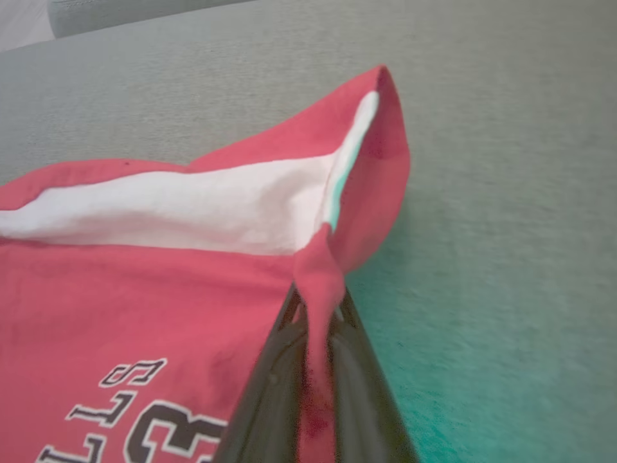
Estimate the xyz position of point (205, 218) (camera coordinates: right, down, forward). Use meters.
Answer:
(-0.041, -0.005, 0.129)

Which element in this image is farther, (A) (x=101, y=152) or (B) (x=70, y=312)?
(A) (x=101, y=152)

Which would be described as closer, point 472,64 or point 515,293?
point 515,293

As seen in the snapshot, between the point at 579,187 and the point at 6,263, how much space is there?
10.59 inches

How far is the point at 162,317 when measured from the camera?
12.7 centimetres

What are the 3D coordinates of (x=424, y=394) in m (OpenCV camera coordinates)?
(0.042, 0.059, 0.110)

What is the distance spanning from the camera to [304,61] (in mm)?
205

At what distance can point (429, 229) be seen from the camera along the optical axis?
0.447ft

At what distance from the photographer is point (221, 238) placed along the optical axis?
129 millimetres

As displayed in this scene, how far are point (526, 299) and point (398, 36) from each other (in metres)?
0.173

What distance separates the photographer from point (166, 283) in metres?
0.133

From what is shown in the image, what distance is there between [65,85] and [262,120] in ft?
0.590

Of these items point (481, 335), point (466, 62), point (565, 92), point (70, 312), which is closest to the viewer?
point (481, 335)

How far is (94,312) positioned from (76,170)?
0.261 feet

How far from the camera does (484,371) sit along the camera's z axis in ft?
0.360

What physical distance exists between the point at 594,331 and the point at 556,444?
43 mm

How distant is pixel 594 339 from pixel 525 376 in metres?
0.030

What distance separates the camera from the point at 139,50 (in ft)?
0.830

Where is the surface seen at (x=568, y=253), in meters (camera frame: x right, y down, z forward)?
(0.105, 0.009, 0.123)

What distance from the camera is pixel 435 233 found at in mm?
135

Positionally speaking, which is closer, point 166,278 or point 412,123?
point 166,278

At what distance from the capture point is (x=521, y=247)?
127 mm

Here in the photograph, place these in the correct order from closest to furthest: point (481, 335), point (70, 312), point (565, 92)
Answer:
1. point (481, 335)
2. point (70, 312)
3. point (565, 92)
